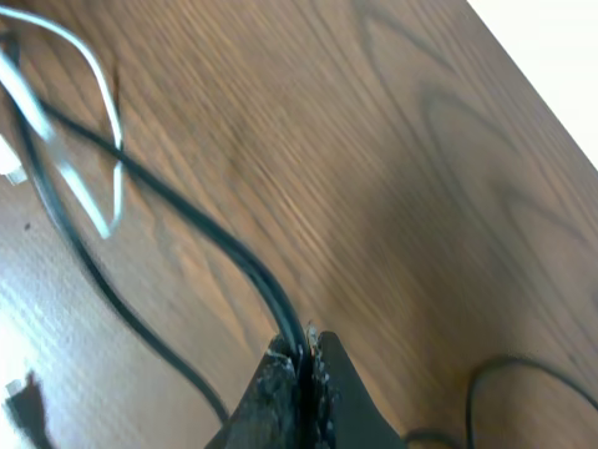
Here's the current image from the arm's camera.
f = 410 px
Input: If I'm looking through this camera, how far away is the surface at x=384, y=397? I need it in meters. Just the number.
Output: 0.291
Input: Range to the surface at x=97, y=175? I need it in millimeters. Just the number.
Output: 255
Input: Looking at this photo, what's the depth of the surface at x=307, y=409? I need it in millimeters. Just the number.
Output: 66
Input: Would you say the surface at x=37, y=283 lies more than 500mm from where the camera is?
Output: no
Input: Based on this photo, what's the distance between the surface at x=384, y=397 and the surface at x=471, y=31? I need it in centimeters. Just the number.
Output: 32.3
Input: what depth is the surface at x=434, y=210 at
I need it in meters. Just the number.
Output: 0.327
